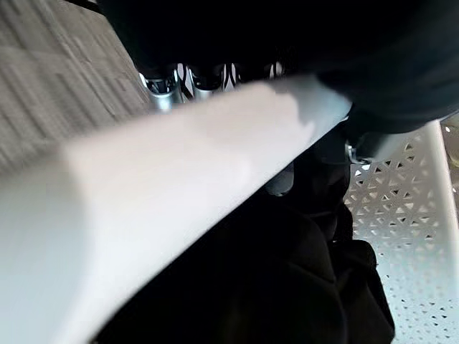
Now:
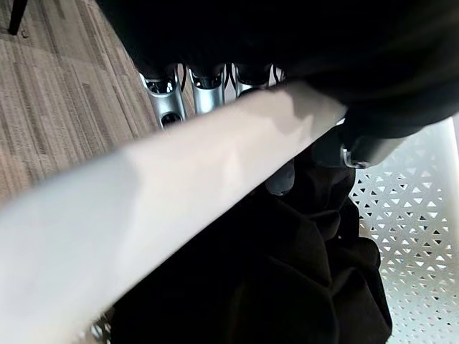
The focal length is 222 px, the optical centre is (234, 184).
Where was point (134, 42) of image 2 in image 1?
on the gripper
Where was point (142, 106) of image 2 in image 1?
[111, 89]
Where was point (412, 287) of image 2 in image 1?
hidden
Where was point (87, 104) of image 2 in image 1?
[65, 92]
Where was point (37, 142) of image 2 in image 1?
[36, 130]
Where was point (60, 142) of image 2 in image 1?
[54, 128]
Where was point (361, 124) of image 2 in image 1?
on the gripper
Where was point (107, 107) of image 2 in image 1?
[82, 93]
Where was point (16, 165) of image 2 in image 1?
[26, 150]
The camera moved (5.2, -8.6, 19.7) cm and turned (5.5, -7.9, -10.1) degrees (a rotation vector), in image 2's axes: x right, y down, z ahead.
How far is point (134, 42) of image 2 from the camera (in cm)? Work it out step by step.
In image 1: it moves with the camera, so can't triangulate
Estimated depth ≈ 7.0 cm
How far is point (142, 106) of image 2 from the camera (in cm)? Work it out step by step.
In image 1: (111, 89)
Lens distortion: small
Corrected for the turn = (111, 89) rotated by (-5.5, 7.9, 10.1) degrees = (167, 102)
Disparity in x = 167 - 142 = 25 px
Pixels from centre = 167 - 234 = -67 px
Depth = (focal length * move right - pixels from centre * move ahead) / disparity = (222 * 5.2 - (-67) * 19.7) / 25 = (1154.4 - (-1319.9)) / 25 = 2474.3 / 25 = 99.0 cm
